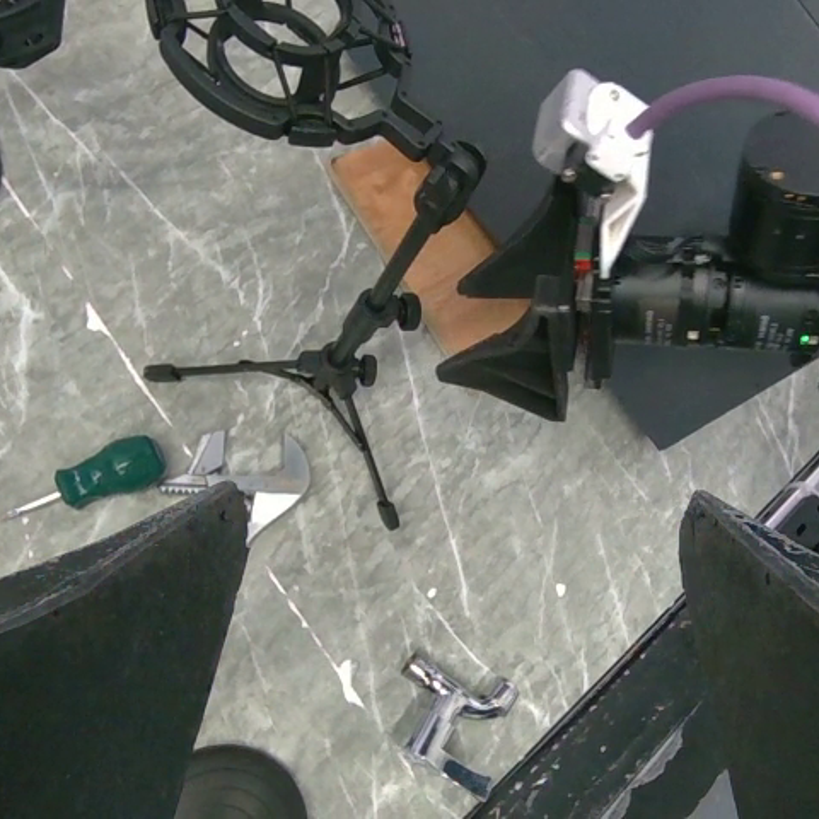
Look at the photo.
Sideways, where's the tripod stand near (331, 371) compared to the fingertips?
(A) 10.2cm to the right
(B) 10.2cm to the left
Answer: B
The tripod stand near (331, 371): how far in front of the fingers, along the direction the hand points?
(A) 87.6cm
(B) 24.5cm
(C) 46.3cm
Answer: B
